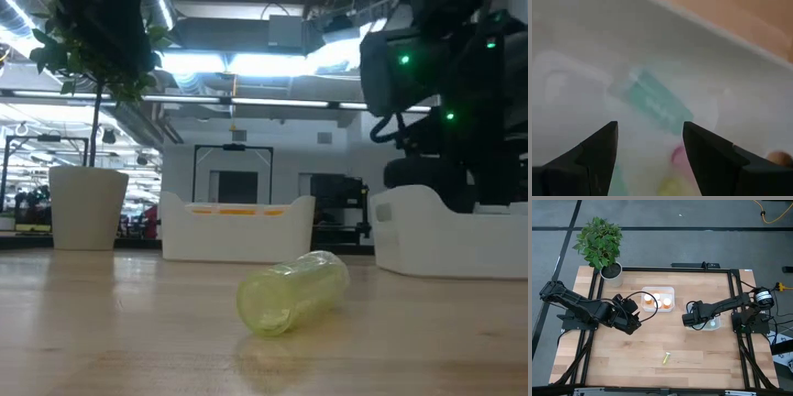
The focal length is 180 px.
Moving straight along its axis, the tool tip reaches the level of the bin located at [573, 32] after 42 mm.
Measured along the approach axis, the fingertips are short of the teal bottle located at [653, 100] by 45 mm.
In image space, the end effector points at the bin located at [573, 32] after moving up.
